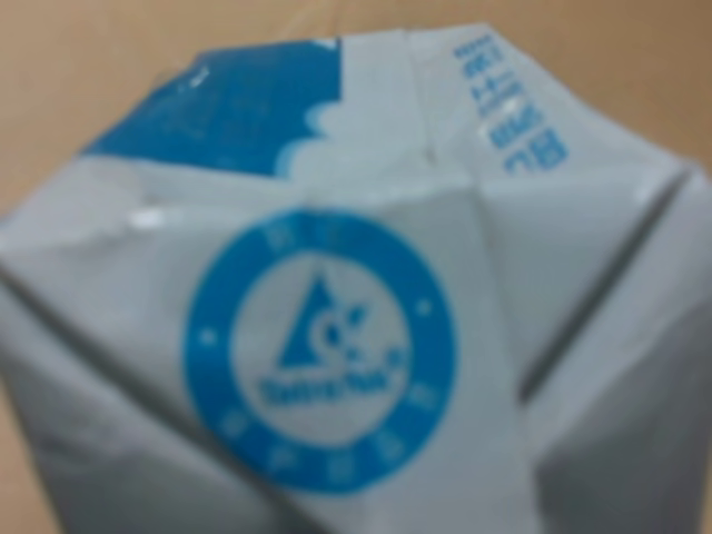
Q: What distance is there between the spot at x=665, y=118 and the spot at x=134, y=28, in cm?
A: 30.7 cm
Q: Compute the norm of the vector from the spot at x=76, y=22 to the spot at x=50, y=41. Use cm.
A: 1.8 cm
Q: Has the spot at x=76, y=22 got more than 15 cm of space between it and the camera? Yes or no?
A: yes
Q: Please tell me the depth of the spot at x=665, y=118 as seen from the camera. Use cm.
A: 40.0 cm
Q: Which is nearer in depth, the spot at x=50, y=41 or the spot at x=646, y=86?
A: the spot at x=50, y=41
